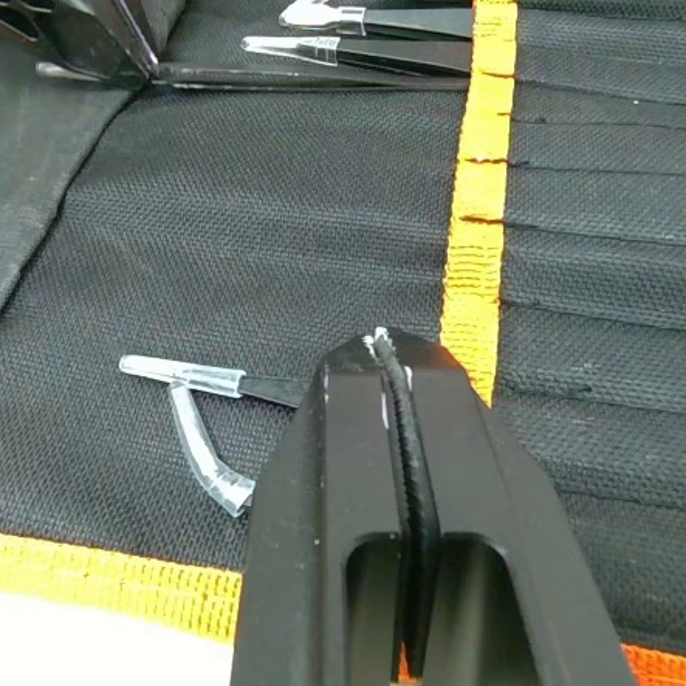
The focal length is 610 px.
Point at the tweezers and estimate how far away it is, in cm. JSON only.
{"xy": [404, 58], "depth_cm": 14.4}
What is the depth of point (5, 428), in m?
0.103
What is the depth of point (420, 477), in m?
0.063
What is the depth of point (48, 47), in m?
0.149
